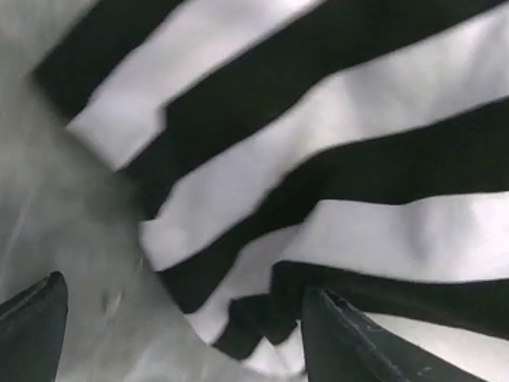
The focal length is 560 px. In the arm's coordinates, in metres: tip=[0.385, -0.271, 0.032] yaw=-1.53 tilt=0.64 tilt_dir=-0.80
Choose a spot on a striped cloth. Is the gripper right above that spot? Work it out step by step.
Striped cloth: pixel (375, 90)
Where the gripper would land: (168, 276)
Offset right in the picture: about 0.040 m
Offset up in the picture: about 0.054 m
Picture right, in the arm's axes = (cos(yaw), sin(yaw)) = (cos(-1.53), sin(-1.53)) = (0.041, -0.999)
Picture up, in the arm's axes = (-sin(yaw), cos(yaw)) = (0.999, 0.041)
Move = offset right * picture right + offset up * picture up = 0.040 * (0.041, -0.999) + 0.054 * (0.999, 0.041) = (0.056, -0.038) m
Goal = tip + move = (0.385, -0.271) + (0.056, -0.038) = (0.441, -0.309) m
Length of the move = sqrt(0.056^2 + (-0.038)^2) = 0.068 m
Lined up (within 0.02 m)? 0.068 >= 0.02, so no
